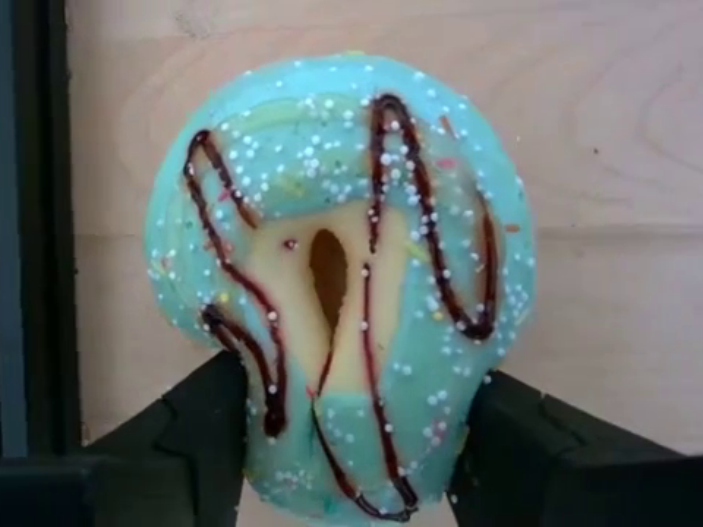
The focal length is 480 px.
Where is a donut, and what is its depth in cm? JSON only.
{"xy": [339, 248], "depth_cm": 8.1}
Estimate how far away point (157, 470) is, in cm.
5.1
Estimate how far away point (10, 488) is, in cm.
3.5
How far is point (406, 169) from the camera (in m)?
0.076
